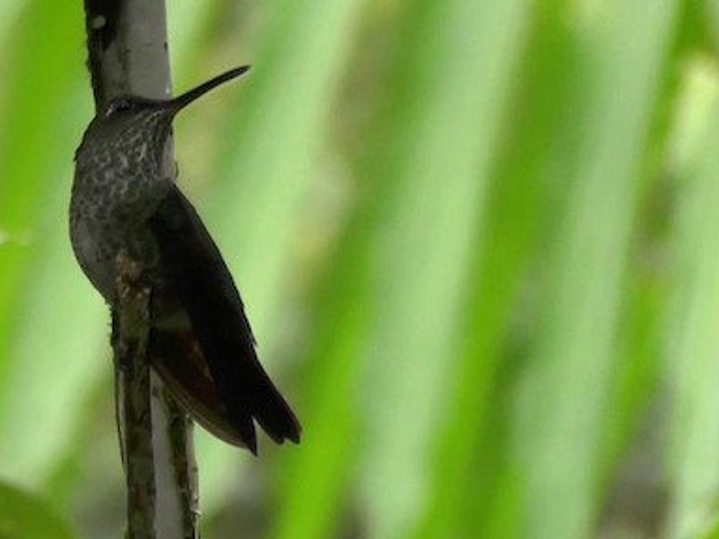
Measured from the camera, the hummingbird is 64.3 cm away.
